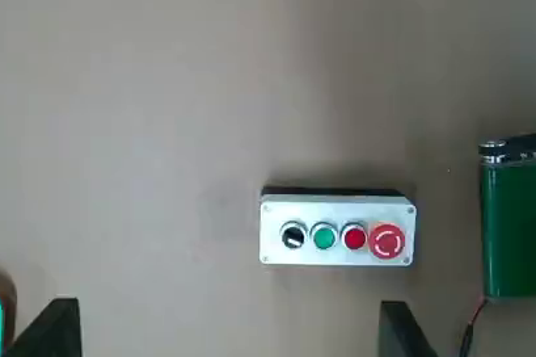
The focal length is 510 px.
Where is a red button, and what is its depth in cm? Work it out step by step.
Location: (387, 238)
Endpoints: (387, 223), (387, 259)
Size in pixels = 259 - 223 = 36 px
Real size ≈ 3.7 cm
Depth = focal length · real size / size in pixels = 510 · 3.7 / 36 = 52.4 cm
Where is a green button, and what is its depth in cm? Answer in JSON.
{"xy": [324, 238], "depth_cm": 54.8}
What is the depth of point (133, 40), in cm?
59.0
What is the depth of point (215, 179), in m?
0.615
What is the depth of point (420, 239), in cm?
62.9
